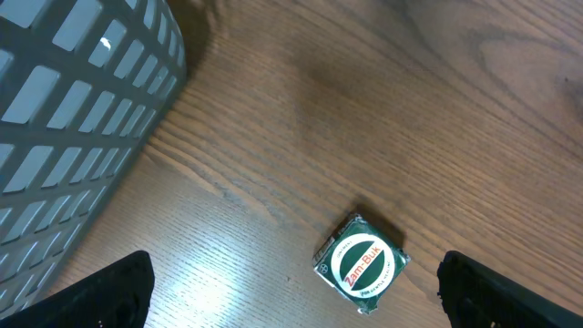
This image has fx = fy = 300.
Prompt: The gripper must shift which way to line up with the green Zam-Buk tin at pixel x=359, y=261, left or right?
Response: right

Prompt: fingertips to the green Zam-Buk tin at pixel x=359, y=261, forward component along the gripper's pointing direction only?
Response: approx. 0.126 m

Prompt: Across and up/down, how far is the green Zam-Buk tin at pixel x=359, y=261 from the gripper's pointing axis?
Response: 0.058 m to the right and 0.119 m down

